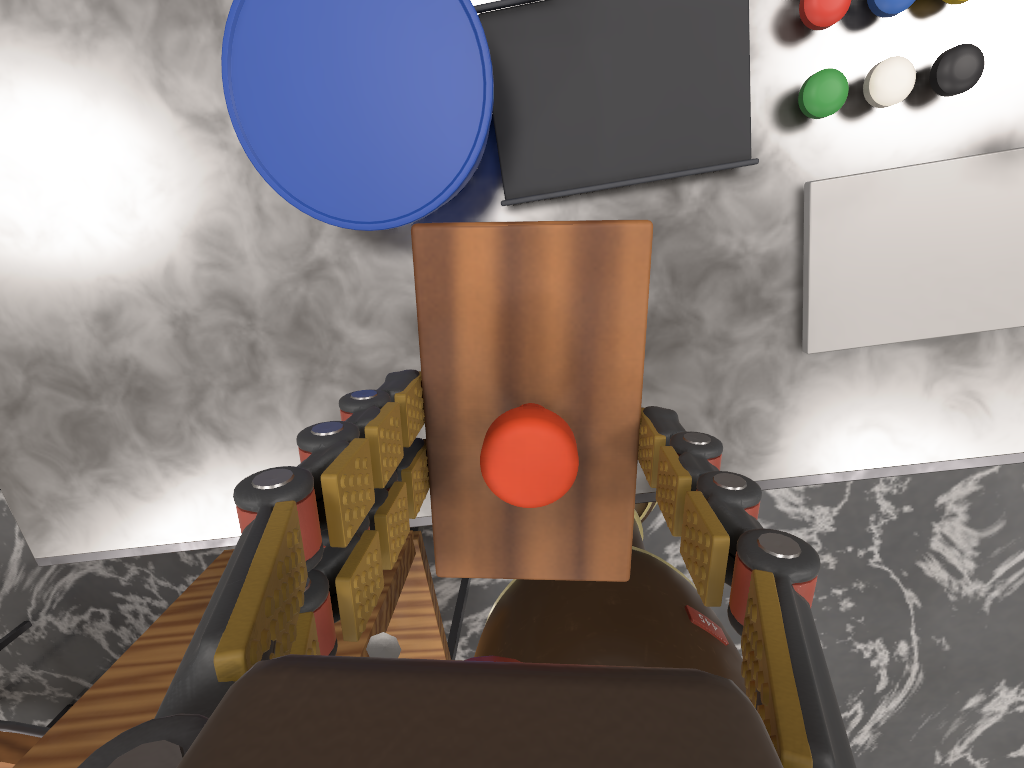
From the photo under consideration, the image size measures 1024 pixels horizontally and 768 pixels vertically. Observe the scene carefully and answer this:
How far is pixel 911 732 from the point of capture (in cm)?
180.4

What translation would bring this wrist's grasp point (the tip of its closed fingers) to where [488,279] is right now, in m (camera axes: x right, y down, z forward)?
(-0.013, -0.055, -0.008)

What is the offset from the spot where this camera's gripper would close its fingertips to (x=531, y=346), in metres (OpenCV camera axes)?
(0.000, -0.034, -0.002)

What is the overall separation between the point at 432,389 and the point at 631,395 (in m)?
0.07

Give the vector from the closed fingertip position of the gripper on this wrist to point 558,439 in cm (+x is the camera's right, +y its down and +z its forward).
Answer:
(0.7, -0.7, -2.9)

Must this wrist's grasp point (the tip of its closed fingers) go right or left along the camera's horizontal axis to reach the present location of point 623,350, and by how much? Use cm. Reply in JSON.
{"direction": "right", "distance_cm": 3.0}

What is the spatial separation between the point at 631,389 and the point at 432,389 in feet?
0.22

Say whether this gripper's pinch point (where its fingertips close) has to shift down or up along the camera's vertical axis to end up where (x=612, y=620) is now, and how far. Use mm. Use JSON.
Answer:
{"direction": "down", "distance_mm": 252}

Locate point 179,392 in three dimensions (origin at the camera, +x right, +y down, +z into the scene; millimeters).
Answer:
(-364, 9, 559)

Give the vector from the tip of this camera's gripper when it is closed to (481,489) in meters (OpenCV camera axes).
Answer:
(-0.017, 0.016, 0.015)

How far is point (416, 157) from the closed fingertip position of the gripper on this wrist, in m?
0.31

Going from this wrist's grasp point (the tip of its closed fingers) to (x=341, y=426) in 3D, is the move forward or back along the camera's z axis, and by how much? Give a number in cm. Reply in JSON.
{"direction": "back", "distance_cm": 3.9}

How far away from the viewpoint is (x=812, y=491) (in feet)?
5.09

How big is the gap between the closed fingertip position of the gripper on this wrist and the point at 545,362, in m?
0.03

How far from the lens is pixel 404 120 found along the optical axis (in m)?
0.39

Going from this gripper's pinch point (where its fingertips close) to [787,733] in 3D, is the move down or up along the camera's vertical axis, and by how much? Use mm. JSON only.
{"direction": "down", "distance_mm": 23}

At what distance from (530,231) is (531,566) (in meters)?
0.12

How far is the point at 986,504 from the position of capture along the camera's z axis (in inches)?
60.32

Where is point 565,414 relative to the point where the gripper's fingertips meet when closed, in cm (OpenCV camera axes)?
(1.2, -1.2, 0.4)

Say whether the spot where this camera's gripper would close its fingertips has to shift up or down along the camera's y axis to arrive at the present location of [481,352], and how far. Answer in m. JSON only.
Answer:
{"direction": "up", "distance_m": 0.032}
